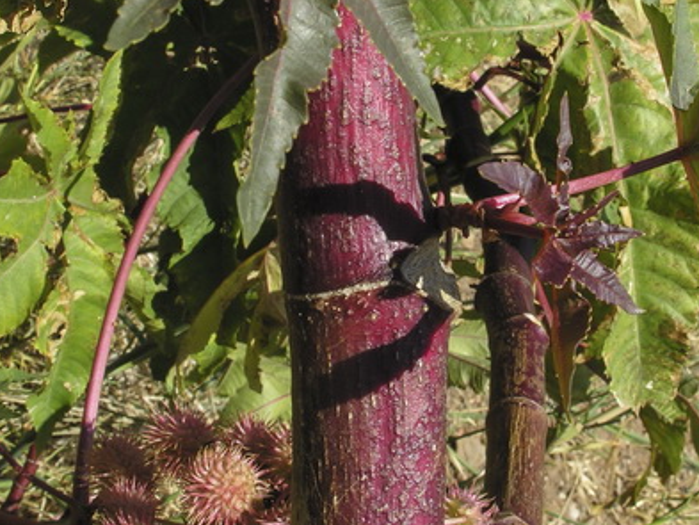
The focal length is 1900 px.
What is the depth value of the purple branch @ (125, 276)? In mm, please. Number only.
544
